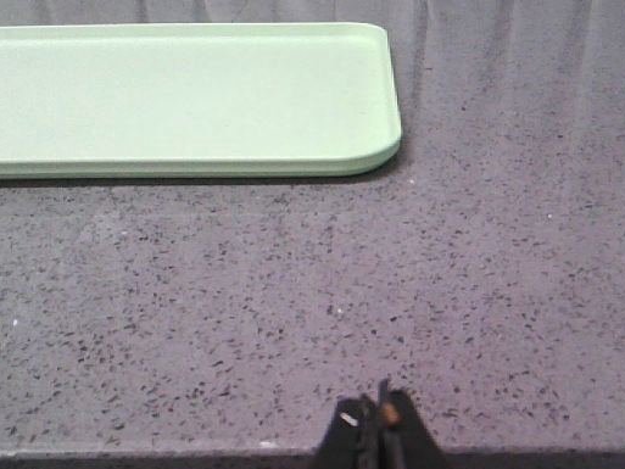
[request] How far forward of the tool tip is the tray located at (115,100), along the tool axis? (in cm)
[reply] 30.1
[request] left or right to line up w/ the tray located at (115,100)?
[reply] left
